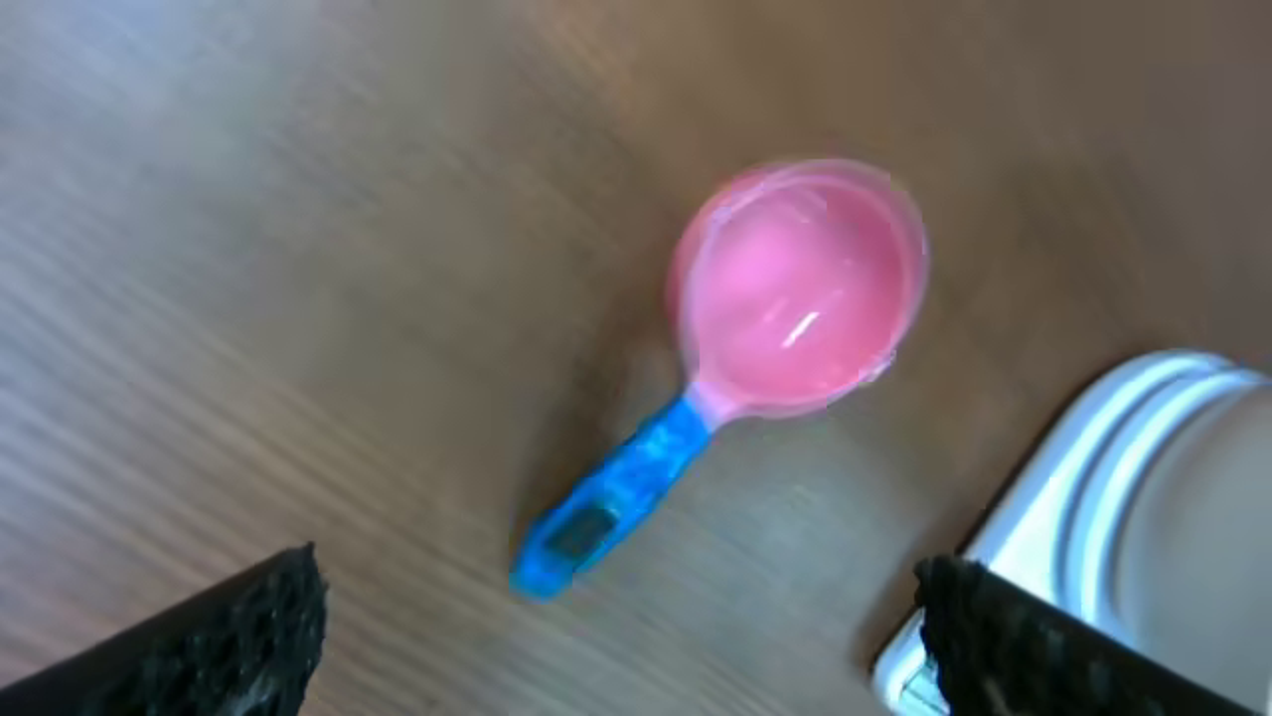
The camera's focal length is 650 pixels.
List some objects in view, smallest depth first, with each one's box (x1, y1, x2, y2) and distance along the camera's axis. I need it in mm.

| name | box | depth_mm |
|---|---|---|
| pink scoop | [670, 161, 928, 428] | 219 |
| white plastic container | [873, 350, 1268, 716] | 276 |

